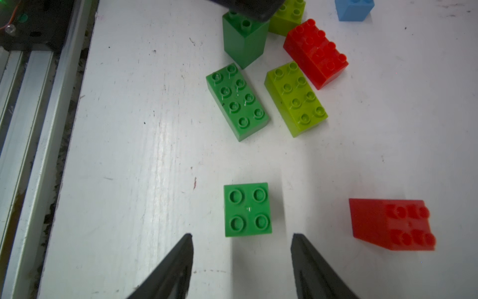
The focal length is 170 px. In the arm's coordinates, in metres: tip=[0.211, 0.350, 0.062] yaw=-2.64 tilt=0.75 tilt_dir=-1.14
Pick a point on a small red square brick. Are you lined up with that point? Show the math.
Small red square brick: at (391, 223)
Where the gripper would land if lowered vertically: (240, 238)
Error right in the picture ~ 0.110 m
Error up in the picture ~ 0.008 m
Picture right, in the arm's axes = (cos(yaw), sin(yaw)) = (cos(-2.64), sin(-2.64)) = (-0.877, -0.481)
Picture up, in the arm's axes = (-sin(yaw), cos(yaw)) = (0.481, -0.877)
Move = error right * picture right + error up * picture up = 0.110 * (-0.877, -0.481) + 0.008 * (0.481, -0.877) = (-0.093, -0.060) m
Target = tip + move = (0.211, 0.350) + (-0.093, -0.060) = (0.118, 0.290) m
Length of the move = sqrt((-0.093)**2 + (-0.060)**2) = 0.111 m
Lined up (within 0.02 m)? 0.111 >= 0.02, so no
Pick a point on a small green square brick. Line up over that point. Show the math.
Small green square brick: at (247, 209)
Where the gripper would land if lowered vertically: (240, 238)
Error right in the picture ~ 0.006 m
Error up in the picture ~ 0.016 m
Picture right, in the arm's axes = (cos(yaw), sin(yaw)) = (cos(-2.64), sin(-2.64)) = (-0.877, -0.481)
Picture up, in the arm's axes = (-sin(yaw), cos(yaw)) = (0.481, -0.877)
Move = error right * picture right + error up * picture up = 0.006 * (-0.877, -0.481) + 0.016 * (0.481, -0.877) = (0.002, -0.017) m
Target = tip + move = (0.211, 0.350) + (0.002, -0.017) = (0.213, 0.333) m
Length of the move = sqrt(0.002**2 + (-0.017)**2) = 0.017 m
Already lined up (within 0.02 m)? 0.017 < 0.02, so yes
